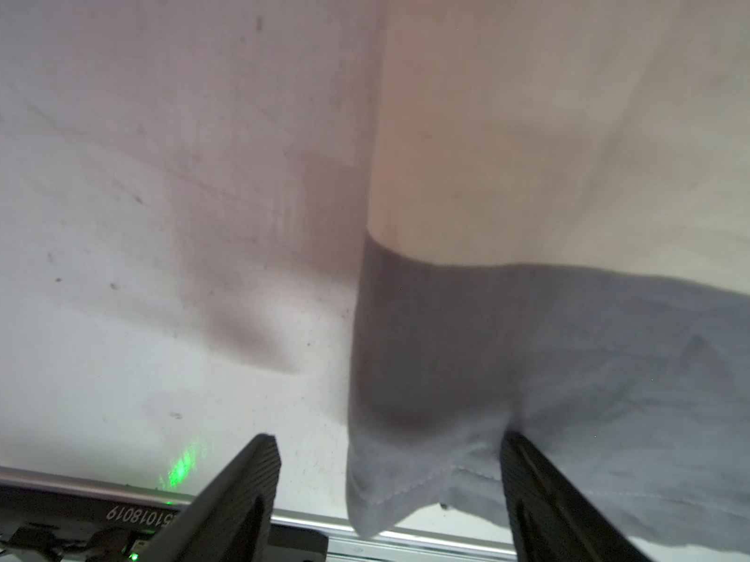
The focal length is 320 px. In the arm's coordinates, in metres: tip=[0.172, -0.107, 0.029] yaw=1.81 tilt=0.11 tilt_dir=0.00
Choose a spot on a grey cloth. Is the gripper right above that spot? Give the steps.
Grey cloth: pixel (698, 377)
Where the gripper would land: (388, 392)
Offset right in the picture ~ 0.078 m
Offset up in the picture ~ 0.031 m
Picture right, in the arm's axes = (cos(yaw), sin(yaw)) = (cos(1.81), sin(1.81)) = (-0.237, 0.972)
Picture up, in the arm's axes = (-sin(yaw), cos(yaw)) = (-0.972, -0.237)
Move = offset right * picture right + offset up * picture up = 0.078 * (-0.237, 0.972) + 0.031 * (-0.972, -0.237) = (-0.049, 0.068) m
New position = tip + move = (0.172, -0.107) + (-0.049, 0.068) = (0.123, -0.039) m
Distance to move = sqrt((-0.049)**2 + 0.068**2) = 0.084 m
Lined up (within 0.02 m)? 0.084 >= 0.02, so no
